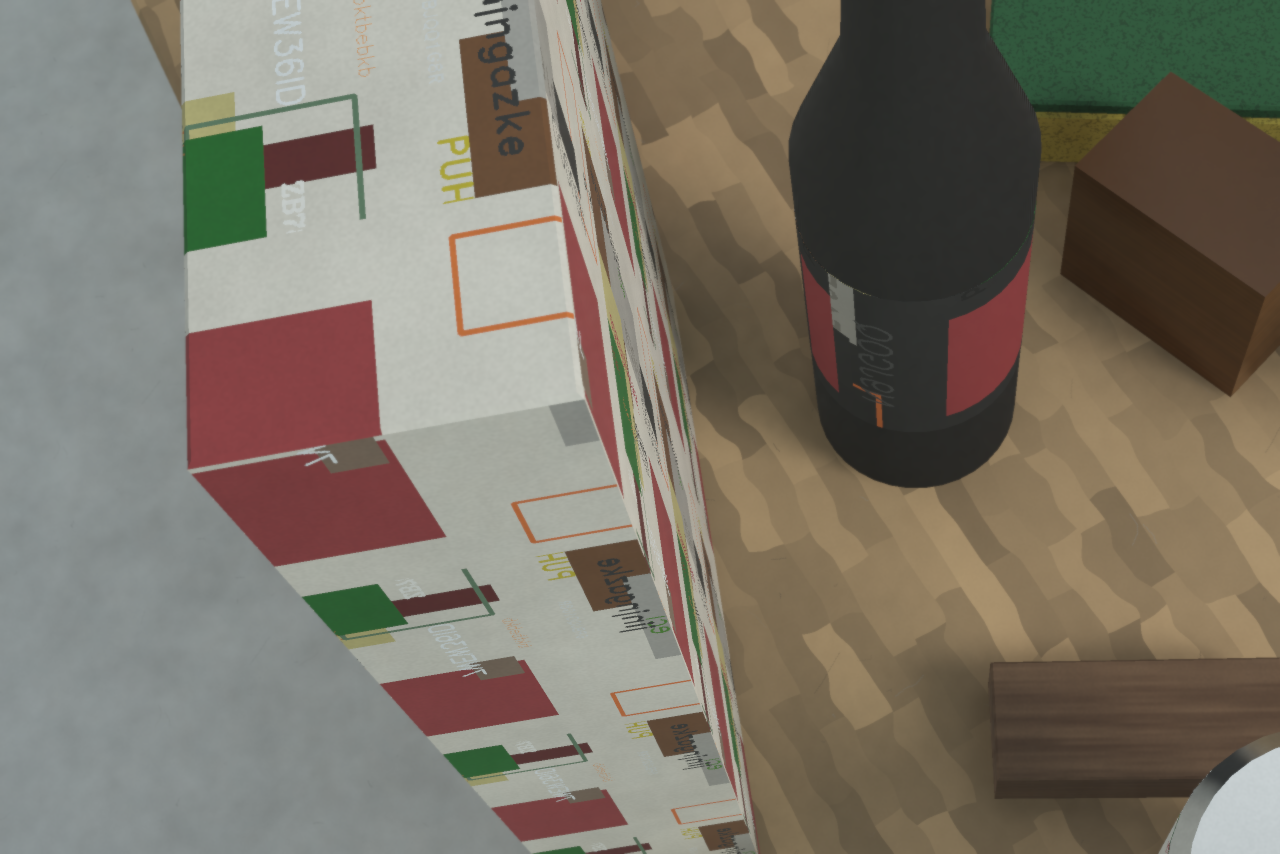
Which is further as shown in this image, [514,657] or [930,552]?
[930,552]

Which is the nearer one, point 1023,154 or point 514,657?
point 514,657

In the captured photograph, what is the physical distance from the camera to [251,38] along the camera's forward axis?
0.269m

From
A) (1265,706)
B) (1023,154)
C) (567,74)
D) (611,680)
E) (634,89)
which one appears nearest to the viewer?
(567,74)

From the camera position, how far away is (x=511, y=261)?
9.66 inches

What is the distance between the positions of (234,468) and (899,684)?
0.313m

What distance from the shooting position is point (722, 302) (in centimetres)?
58.0

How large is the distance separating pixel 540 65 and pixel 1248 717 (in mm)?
310

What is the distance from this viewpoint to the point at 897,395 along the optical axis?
0.488 meters

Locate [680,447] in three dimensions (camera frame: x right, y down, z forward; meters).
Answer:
(0.010, 0.005, 0.458)

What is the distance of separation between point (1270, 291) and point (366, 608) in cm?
29.8

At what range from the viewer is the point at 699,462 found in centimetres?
55.6

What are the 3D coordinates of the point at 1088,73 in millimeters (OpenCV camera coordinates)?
(138, -109, 557)

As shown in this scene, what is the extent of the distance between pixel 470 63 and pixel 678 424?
217mm

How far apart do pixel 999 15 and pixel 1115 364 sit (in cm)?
11.7

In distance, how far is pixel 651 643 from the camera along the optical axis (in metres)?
0.323

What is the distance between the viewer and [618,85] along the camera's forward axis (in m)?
0.467

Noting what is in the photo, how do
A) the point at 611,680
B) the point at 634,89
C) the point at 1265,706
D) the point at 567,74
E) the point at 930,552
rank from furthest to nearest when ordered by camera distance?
the point at 634,89 > the point at 930,552 > the point at 1265,706 > the point at 611,680 > the point at 567,74

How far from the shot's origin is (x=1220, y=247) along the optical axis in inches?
19.50

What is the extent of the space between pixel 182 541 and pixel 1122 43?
34.58 inches

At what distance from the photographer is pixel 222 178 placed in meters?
0.258

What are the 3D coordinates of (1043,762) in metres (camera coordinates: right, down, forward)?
(0.108, 0.089, 0.482)
